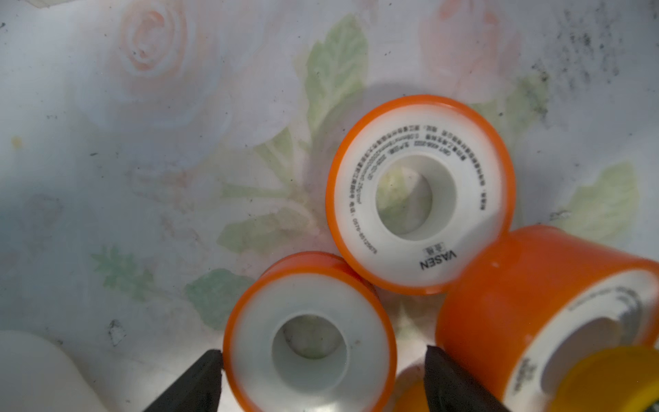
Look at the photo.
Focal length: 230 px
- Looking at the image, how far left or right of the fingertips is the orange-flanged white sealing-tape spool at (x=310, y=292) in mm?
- Left by 5 mm
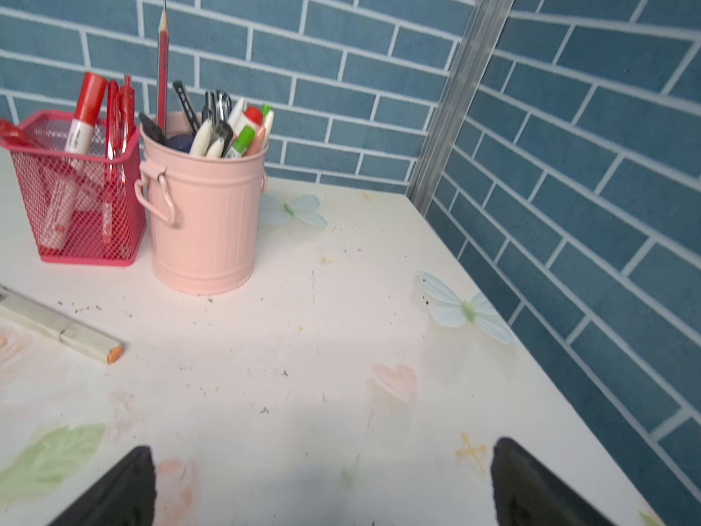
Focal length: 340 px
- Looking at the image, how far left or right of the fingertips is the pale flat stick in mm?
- Left by 198 mm
